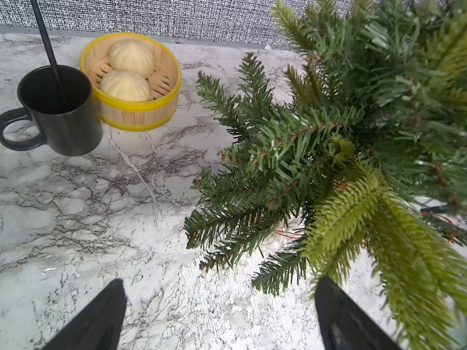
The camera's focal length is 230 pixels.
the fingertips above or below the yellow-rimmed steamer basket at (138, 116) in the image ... Below
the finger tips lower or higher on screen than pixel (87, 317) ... Higher
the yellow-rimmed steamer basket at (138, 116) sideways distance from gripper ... Left 12.7 centimetres
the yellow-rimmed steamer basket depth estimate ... 37.1 centimetres
